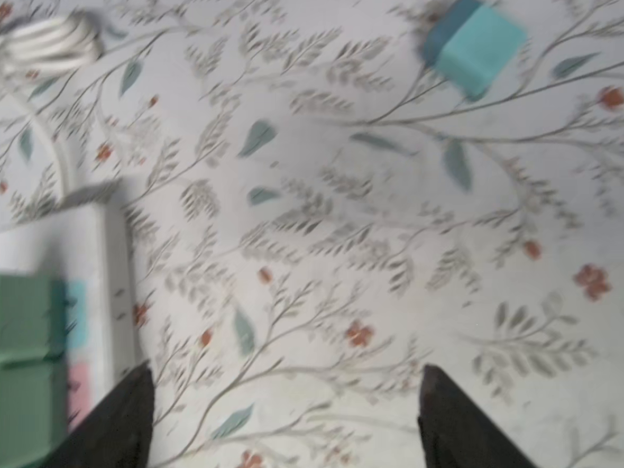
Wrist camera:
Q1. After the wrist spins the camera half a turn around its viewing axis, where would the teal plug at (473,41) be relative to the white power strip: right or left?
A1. Left.

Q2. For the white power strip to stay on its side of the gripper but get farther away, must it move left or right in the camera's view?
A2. Left.

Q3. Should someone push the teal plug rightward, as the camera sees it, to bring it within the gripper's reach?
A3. No.

